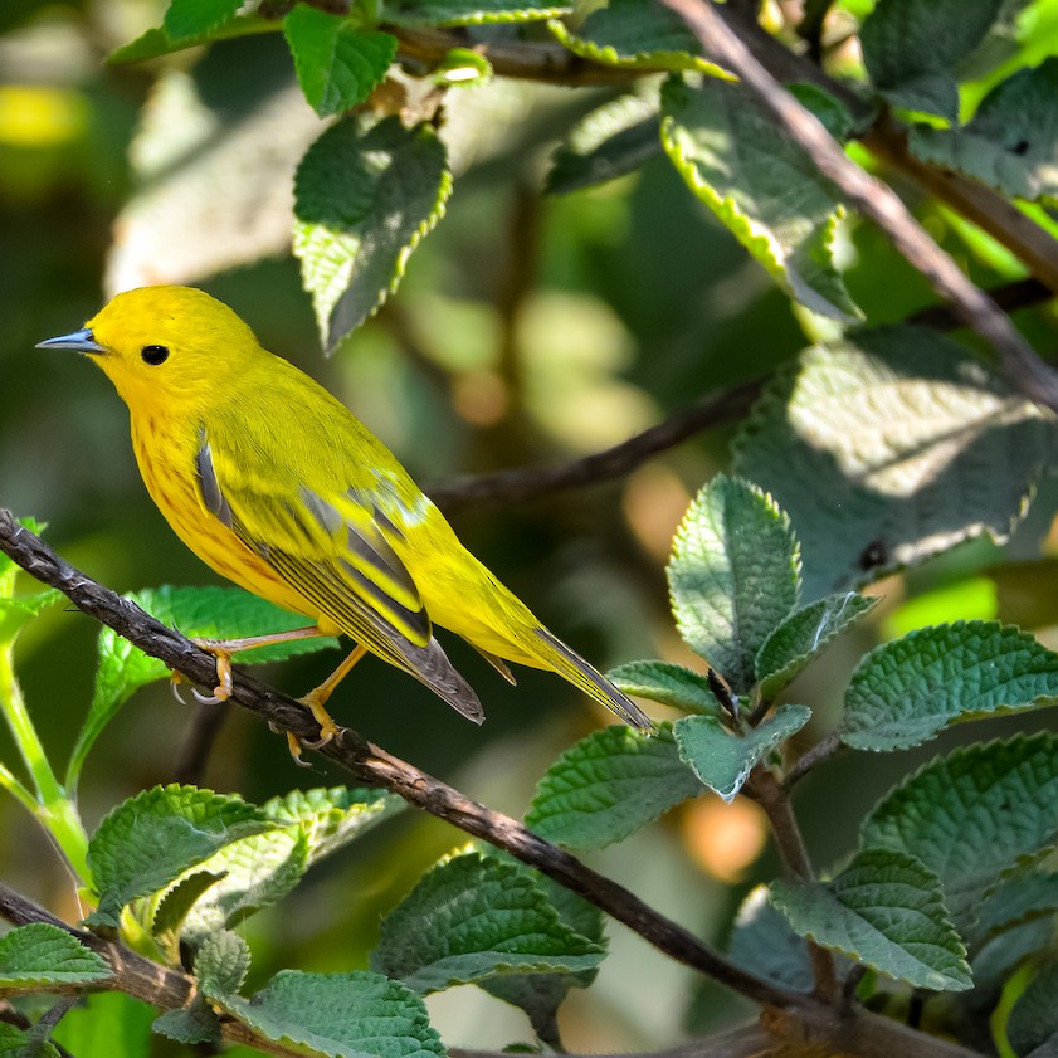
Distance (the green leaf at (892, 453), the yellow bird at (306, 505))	3.9 inches
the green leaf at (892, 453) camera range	16.2 inches
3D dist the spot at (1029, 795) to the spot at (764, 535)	2.1 inches
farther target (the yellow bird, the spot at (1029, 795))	the yellow bird
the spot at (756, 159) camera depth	15.0 inches
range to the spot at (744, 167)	14.9 inches
